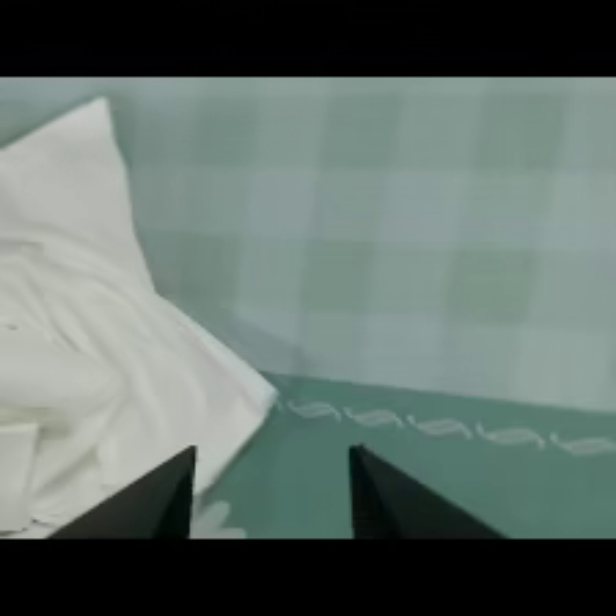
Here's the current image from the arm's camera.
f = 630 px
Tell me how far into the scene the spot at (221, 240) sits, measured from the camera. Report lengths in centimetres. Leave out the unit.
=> 36.1
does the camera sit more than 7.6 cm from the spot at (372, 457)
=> Yep.
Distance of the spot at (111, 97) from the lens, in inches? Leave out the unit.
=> 14.8
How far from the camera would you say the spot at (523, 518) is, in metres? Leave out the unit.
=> 0.324
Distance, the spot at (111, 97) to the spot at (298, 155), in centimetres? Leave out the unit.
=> 12.4
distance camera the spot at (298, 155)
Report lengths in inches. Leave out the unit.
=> 13.3
